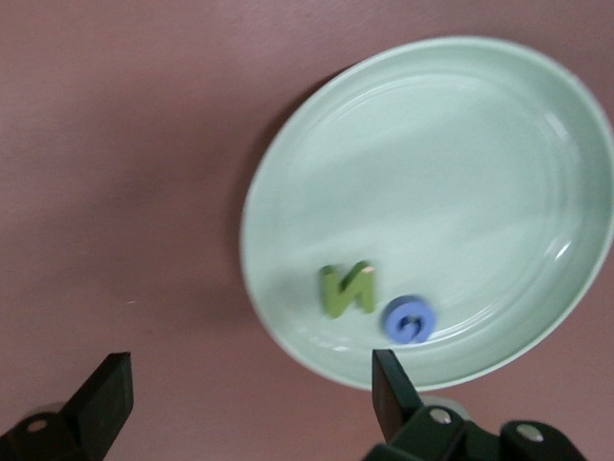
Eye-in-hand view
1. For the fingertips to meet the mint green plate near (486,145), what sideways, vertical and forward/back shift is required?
right 124 mm, up 88 mm, forward 65 mm
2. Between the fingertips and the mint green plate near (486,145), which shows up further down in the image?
the fingertips
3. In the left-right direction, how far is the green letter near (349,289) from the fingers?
right 53 mm
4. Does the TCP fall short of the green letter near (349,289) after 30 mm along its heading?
yes
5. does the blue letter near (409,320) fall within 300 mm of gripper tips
yes
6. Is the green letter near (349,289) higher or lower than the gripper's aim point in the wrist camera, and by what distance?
up 4 mm
